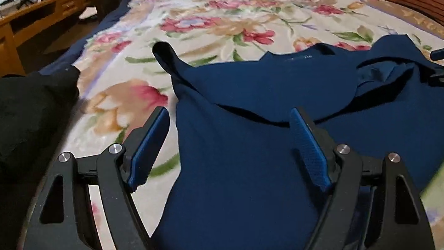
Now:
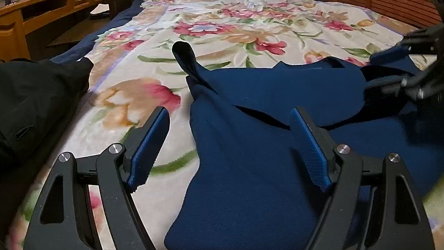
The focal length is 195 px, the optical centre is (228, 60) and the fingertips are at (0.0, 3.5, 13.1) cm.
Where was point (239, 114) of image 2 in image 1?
[222, 113]
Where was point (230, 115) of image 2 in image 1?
[213, 115]
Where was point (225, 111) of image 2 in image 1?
[208, 110]
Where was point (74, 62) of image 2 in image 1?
[62, 71]
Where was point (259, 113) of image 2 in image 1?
[243, 111]
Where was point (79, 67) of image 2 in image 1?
[67, 77]
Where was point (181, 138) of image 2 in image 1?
[171, 139]
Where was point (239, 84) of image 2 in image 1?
[223, 80]
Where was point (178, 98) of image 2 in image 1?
[165, 98]
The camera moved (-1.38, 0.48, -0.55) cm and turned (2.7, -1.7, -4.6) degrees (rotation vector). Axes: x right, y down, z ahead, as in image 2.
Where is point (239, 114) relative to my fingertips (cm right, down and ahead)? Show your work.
Same point in image 1: (222, 113)
Lens distortion: too large to triangulate
Depth ≈ 20.6 cm
Right of the camera ≈ 1.3 cm
Down from the camera ≈ 5.9 cm
Offset = (right, down, depth) - fingertips = (1.3, 5.9, 20.6) - (0.0, 3.5, 13.1) = (1.3, 2.4, 7.5) cm
Between the fingers? no
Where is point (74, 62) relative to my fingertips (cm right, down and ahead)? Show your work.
Same point in image 1: (62, 71)
Lens distortion: too large to triangulate
Depth ≈ 21.3 cm
Right of the camera ≈ -21.9 cm
Down from the camera ≈ 0.2 cm
Offset = (right, down, depth) - fingertips = (-21.9, 0.2, 21.3) - (0.0, 3.5, 13.1) = (-21.9, -3.3, 8.2) cm
Between the fingers? no
